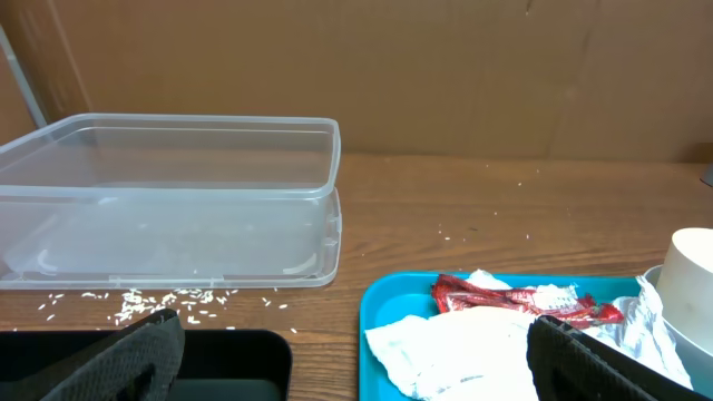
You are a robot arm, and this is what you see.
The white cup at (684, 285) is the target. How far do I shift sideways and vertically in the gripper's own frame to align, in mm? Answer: Right 227 mm; down 90 mm
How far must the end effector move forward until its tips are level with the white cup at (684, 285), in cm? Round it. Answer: Around 13 cm
